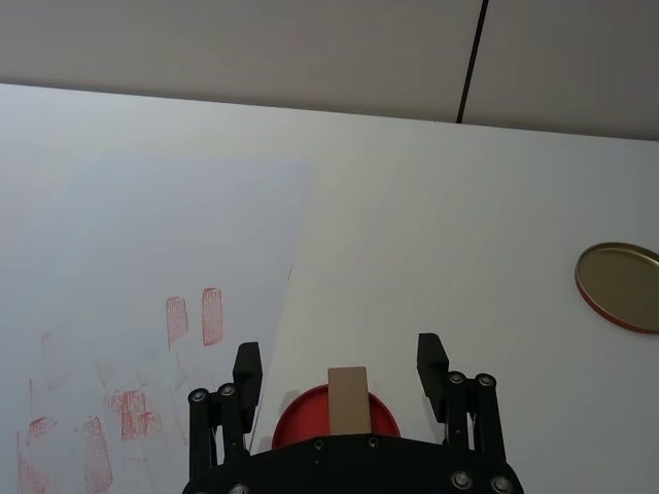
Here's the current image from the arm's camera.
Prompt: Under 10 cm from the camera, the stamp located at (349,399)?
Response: No

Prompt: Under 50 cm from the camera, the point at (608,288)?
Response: Yes

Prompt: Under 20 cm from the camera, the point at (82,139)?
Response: No

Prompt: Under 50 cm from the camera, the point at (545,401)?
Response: Yes

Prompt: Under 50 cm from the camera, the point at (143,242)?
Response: Yes

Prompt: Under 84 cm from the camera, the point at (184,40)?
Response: Yes

